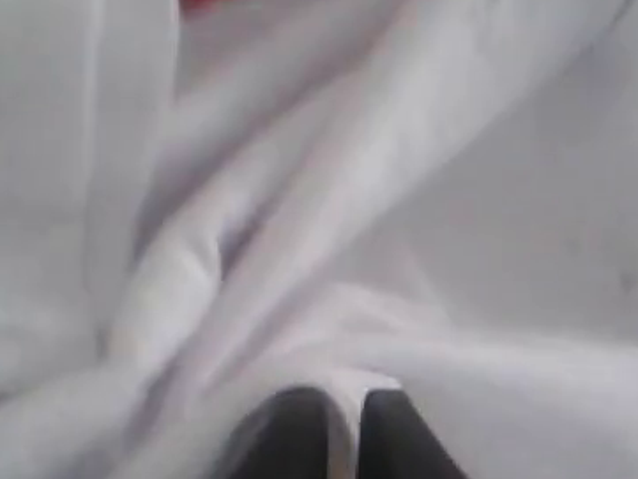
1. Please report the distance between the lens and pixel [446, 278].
Around 233 millimetres
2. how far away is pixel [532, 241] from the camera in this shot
Around 249 millimetres
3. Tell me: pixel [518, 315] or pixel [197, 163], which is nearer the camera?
Pixel [197, 163]
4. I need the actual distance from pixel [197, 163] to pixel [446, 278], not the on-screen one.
Around 77 millimetres
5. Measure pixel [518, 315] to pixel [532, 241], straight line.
Around 23 millimetres
